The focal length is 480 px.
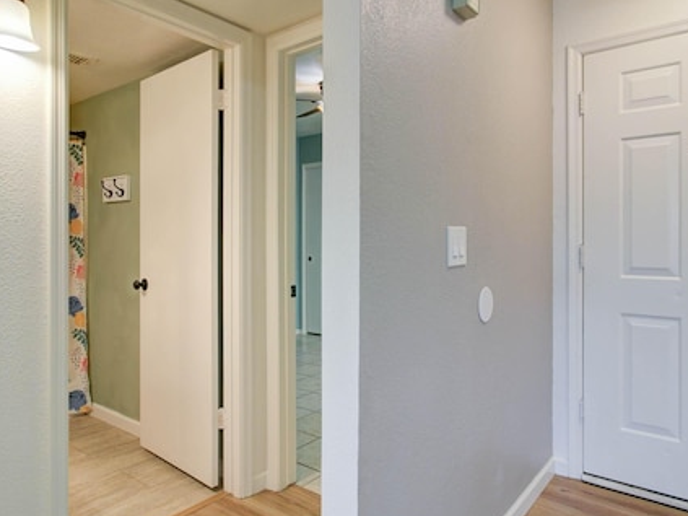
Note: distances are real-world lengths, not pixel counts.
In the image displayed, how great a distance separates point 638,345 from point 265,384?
1744 millimetres

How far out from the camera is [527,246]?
6.67 feet

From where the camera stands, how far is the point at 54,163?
1643mm

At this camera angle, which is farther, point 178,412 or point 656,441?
point 178,412

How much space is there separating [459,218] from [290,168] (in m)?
1.13

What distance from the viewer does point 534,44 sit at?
209cm

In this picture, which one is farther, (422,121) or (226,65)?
(226,65)

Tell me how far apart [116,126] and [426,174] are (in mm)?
2620

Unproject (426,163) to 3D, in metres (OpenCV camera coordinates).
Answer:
(0.24, -0.27, 1.35)

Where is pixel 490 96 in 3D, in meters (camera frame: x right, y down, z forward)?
(0.53, -0.58, 1.71)

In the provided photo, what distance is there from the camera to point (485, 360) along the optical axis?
169 centimetres

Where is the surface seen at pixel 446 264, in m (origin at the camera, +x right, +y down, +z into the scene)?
(0.31, 0.02, 1.45)

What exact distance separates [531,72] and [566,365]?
1375 millimetres

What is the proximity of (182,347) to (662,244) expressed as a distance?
233 cm

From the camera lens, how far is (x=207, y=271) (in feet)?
7.74

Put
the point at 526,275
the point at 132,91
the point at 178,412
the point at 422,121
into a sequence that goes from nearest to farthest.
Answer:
the point at 422,121
the point at 526,275
the point at 178,412
the point at 132,91

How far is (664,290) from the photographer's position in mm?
2074

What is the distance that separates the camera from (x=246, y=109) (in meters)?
2.26

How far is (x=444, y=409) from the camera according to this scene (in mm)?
1463

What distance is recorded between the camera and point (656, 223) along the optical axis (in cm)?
208

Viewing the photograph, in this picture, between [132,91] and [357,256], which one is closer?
[357,256]

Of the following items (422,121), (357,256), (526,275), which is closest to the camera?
(357,256)

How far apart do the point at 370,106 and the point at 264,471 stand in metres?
1.96
